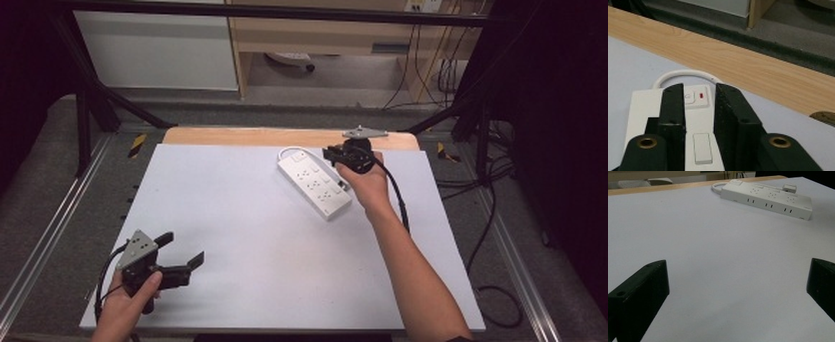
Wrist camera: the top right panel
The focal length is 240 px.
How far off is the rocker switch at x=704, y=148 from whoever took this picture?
Close to 0.205 m.
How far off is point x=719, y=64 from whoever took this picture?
Close to 0.354 m.
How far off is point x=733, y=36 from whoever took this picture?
Close to 1.487 m.
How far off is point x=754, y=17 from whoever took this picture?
Close to 1.500 m.
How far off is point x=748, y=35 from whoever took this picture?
Close to 1.499 m.
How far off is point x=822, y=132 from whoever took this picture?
Close to 0.254 m.
